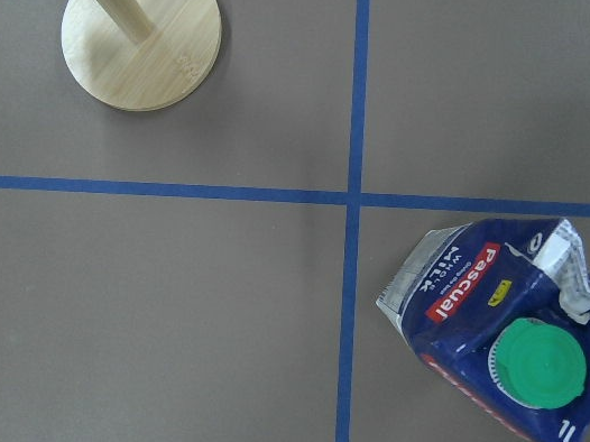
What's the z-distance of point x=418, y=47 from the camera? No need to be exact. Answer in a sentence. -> The depth is 0.40 metres.
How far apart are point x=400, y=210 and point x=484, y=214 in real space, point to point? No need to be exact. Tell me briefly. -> 0.06 metres or so.
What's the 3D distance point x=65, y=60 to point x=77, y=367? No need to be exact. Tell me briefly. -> Roughly 0.24 metres in a straight line.
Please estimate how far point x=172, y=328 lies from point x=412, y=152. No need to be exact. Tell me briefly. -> About 0.23 metres apart.
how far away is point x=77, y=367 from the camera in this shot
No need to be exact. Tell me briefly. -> 0.40 metres, roughly.
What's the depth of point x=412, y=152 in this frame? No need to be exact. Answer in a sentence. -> That's 0.40 metres.
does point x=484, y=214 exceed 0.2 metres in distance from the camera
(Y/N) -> Y
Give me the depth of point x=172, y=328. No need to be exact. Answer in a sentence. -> It's about 0.40 metres away.
